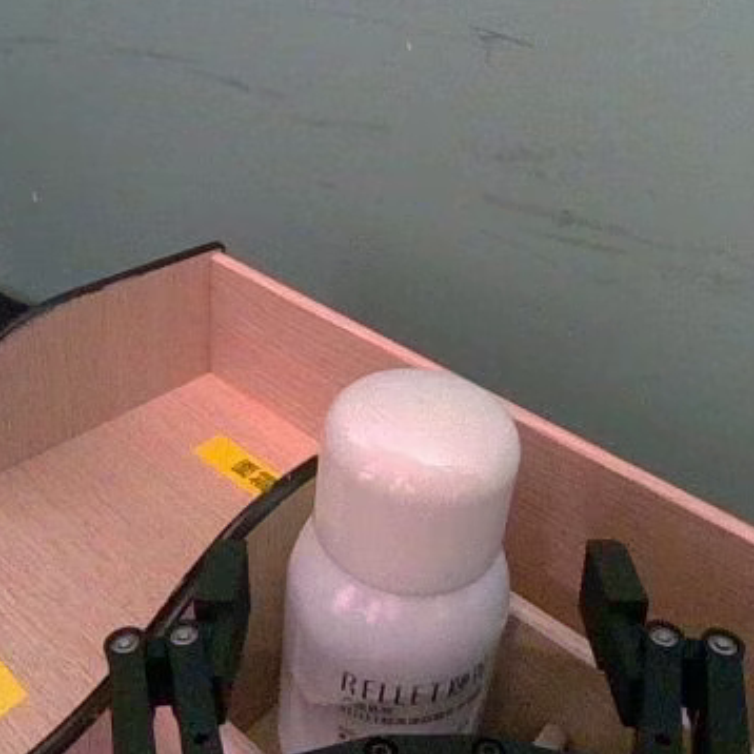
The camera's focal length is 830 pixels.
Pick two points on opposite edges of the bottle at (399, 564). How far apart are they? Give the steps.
True span: about 4.1 cm
Endpoints: (290, 557), (507, 572)
Span in the image = sqrt((507 - 290)^2 + (572 - 557)^2) = 218 px
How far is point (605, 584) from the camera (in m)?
0.149
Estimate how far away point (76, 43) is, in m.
0.419
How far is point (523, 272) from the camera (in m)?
0.330
